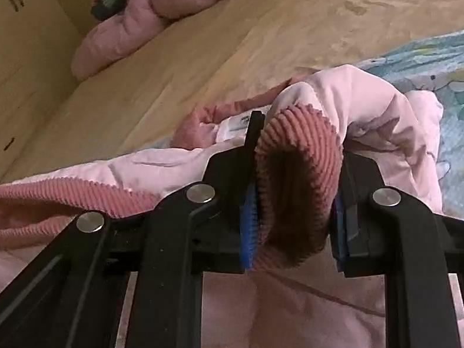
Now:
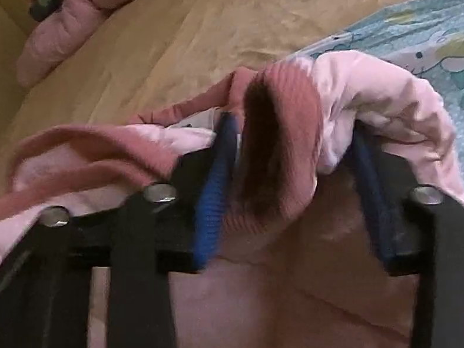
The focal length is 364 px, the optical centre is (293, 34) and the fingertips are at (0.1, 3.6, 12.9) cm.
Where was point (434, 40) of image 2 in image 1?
[446, 67]
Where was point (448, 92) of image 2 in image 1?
[451, 106]
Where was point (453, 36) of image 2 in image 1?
[459, 66]
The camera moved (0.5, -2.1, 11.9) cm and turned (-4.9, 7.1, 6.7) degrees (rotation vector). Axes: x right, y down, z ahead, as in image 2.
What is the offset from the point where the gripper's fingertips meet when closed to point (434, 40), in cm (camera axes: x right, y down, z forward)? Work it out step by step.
In image 1: (446, 67)
Lens distortion: too large to triangulate
Depth by eye: about 33.7 cm
Right of the camera: about 13.8 cm
Down from the camera: about 0.5 cm
From the fingertips = (right, down, depth) - fingertips = (13.8, 0.5, 33.7) - (0.1, 3.6, 12.9) = (13.7, -3.1, 20.8) cm
If I closed now, would that point be between the fingertips? no
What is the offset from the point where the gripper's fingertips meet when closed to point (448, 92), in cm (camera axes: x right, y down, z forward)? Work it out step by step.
In image 1: (451, 106)
Lens distortion: too large to triangulate
Depth by eye: about 29.8 cm
Right of the camera: about 13.7 cm
Down from the camera: about 5.1 cm
From the fingertips = (right, down, depth) - fingertips = (13.7, 5.1, 29.8) - (0.1, 3.6, 12.9) = (13.6, 1.5, 16.9) cm
If I closed now, would that point be between the fingertips? no
